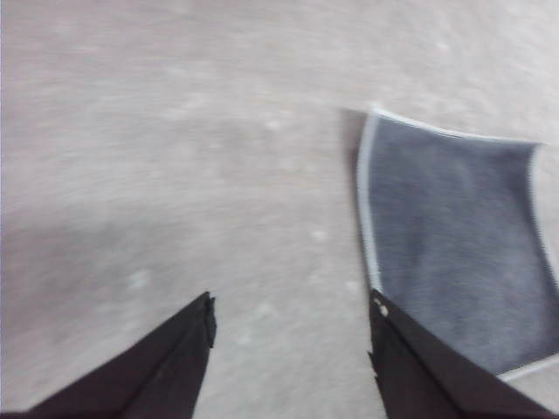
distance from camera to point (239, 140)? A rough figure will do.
Its depth is about 279 millimeters.

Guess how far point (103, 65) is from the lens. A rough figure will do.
The depth is 245 millimeters.

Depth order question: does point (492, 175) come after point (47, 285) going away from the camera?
yep

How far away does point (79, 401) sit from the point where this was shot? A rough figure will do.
Its depth is about 71 millimeters.

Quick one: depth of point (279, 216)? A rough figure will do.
I'd estimate 276 millimeters.

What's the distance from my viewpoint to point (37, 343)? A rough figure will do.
185 millimeters.

